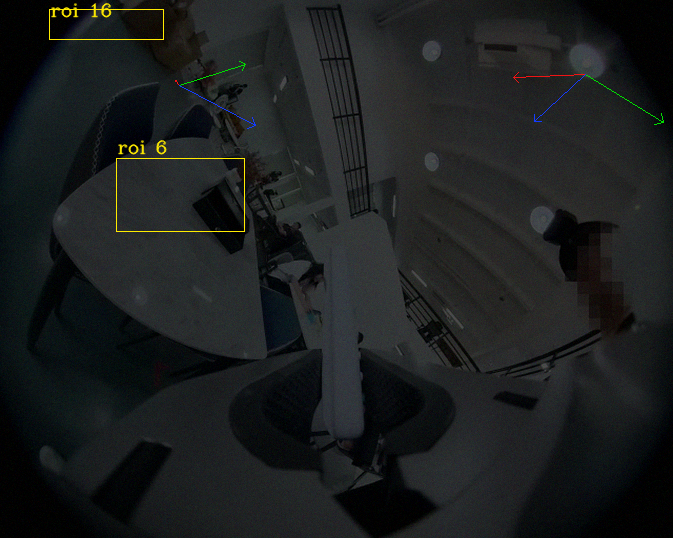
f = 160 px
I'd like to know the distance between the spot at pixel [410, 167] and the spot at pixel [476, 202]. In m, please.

Roughly 2.26 m in a straight line.

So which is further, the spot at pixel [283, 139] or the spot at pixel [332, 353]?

The spot at pixel [283, 139] is deeper.

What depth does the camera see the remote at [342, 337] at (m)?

Roughly 0.10 m.

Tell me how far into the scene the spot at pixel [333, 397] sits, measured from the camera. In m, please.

It's about 0.09 m away.

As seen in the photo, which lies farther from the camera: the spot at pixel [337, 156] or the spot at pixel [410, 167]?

The spot at pixel [410, 167] is further away.

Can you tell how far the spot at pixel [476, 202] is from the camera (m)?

About 3.38 m from the camera.

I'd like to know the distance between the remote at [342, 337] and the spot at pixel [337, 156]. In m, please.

About 4.59 m, straight-line.

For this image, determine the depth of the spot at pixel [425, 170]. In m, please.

I'd estimate 4.42 m.

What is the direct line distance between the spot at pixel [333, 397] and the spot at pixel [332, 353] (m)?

It's about 0.03 m.

